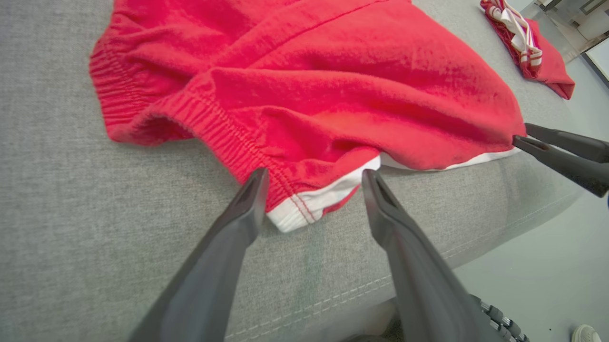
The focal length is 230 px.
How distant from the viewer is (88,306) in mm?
93

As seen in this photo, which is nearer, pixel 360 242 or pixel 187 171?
pixel 187 171

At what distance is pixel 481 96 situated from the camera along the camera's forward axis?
187 mm

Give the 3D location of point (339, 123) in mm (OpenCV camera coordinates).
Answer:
(20, -23, 134)

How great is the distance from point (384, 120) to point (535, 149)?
0.556 ft

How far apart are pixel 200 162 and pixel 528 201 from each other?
329mm

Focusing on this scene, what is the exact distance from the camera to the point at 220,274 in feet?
0.210

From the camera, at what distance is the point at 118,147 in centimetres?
10.9

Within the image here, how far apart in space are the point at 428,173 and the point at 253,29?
0.164m

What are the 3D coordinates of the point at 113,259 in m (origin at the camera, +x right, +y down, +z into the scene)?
(-0.087, 0.043, 0.100)

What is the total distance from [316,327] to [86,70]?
188mm

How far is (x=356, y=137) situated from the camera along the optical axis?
0.417 feet

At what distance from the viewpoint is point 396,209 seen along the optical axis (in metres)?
0.079

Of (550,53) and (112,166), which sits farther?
(550,53)

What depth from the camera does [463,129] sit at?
18.5 cm

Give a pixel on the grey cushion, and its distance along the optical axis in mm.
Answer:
[72, 213], 96 mm

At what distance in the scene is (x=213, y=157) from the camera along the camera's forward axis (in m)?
0.125

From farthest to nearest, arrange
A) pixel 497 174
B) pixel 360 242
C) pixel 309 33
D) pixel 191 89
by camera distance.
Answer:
pixel 497 174
pixel 360 242
pixel 309 33
pixel 191 89
